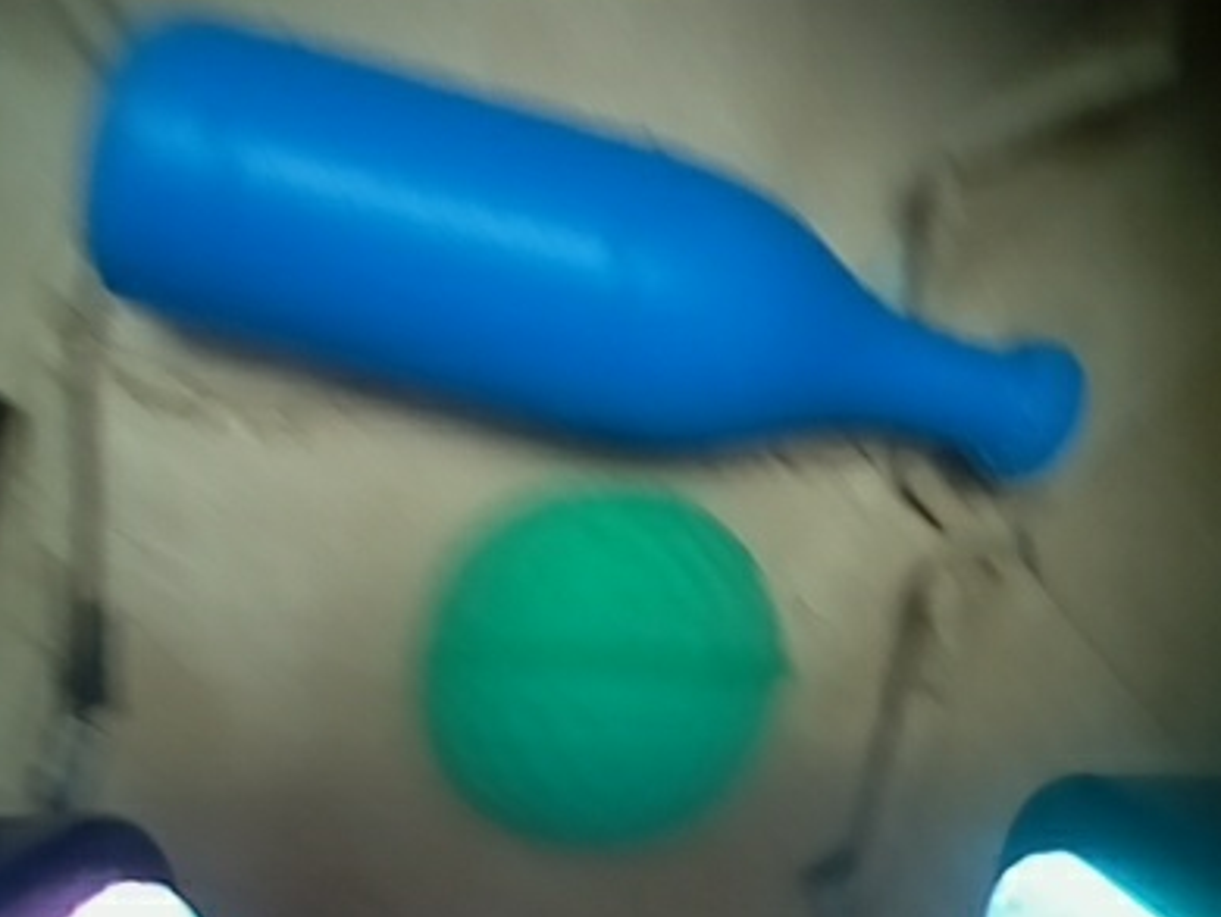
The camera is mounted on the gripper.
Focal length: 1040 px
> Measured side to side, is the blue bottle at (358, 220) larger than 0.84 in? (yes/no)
Yes
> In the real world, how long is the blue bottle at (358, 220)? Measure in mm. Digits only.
116
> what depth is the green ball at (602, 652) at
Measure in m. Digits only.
0.101
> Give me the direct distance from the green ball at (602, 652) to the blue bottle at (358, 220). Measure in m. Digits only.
0.050
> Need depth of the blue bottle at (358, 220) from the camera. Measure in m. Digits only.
0.105
